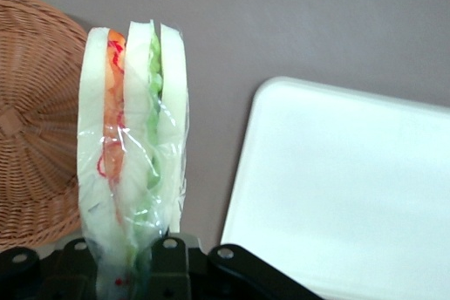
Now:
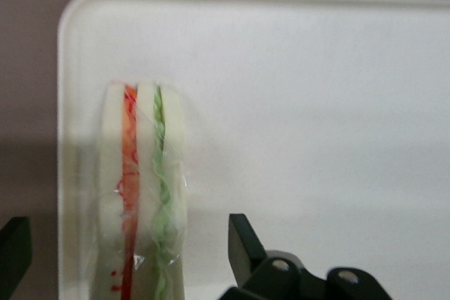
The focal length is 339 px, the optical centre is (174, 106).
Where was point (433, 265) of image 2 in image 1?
[431, 263]
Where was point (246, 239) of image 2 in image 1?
on the gripper
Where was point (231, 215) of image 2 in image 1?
on the gripper
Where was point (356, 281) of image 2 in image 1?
on the gripper
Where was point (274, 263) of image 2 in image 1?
on the gripper
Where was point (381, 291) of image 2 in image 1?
on the gripper
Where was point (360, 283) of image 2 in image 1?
on the gripper
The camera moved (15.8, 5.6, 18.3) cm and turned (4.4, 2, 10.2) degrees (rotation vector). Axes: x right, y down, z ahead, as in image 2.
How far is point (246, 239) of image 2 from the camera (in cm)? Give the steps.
In image 1: it moves with the camera, so can't triangulate
Depth by eye ≈ 12.4 cm
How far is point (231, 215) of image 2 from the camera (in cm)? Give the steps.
In image 1: it moves with the camera, so can't triangulate
Depth by eye ≈ 14.6 cm
